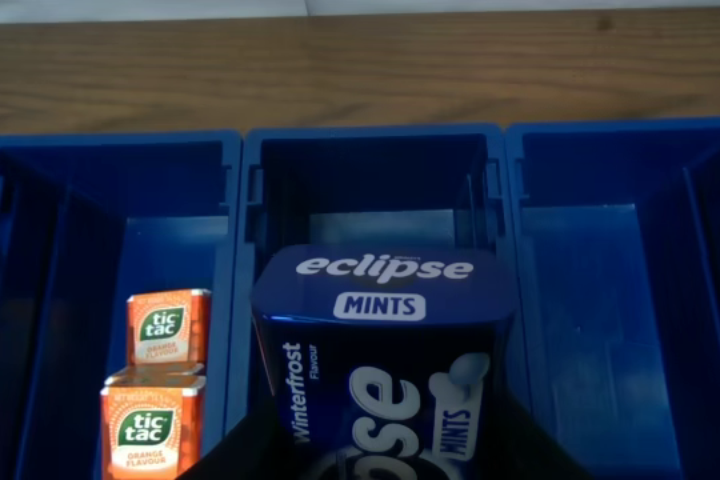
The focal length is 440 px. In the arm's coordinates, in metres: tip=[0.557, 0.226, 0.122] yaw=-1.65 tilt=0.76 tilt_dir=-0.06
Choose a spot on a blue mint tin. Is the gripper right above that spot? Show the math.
Blue mint tin: pixel (383, 360)
Spot straight below the gripper: (401, 378)
Error right in the image ≈ -0.001 m
Error up in the image ≈ 0.004 m
Image right, in the arm's axes = (cos(yaw), sin(yaw)) = (cos(-1.65), sin(-1.65)) = (-0.079, -0.997)
Image up, in the arm's axes = (-sin(yaw), cos(yaw)) = (0.997, -0.079)
Move = error right × image right + error up × image up = -0.001 × (-0.079, -0.997) + 0.004 × (0.997, -0.079) = (0.004, 0.001) m
Target = tip + move = (0.557, 0.226) + (0.004, 0.001) = (0.561, 0.227) m
Length of the move = √(0.004² + 0.001²) = 0.004 m
Lined up (within 0.02 m)? 0.004 < 0.02, so yes
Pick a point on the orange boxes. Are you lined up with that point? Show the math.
Orange boxes: pixel (164, 355)
Spot straight below the gripper: (401, 378)
Error right in the image ≈ -0.112 m
Error up in the image ≈ 0.003 m
Image right, in the arm's axes = (cos(yaw), sin(yaw)) = (cos(-1.65), sin(-1.65)) = (-0.079, -0.997)
Image up, in the arm's axes = (-sin(yaw), cos(yaw)) = (0.997, -0.079)
Move = error right × image right + error up × image up = -0.112 × (-0.079, -0.997) + 0.003 × (0.997, -0.079) = (0.012, 0.111) m
Target = tip + move = (0.557, 0.226) + (0.012, 0.111) = (0.569, 0.337) m
Length of the move = √(0.012² + 0.111²) = 0.112 m
Lined up (within 0.02 m)? 0.112 ≥ 0.02, so no
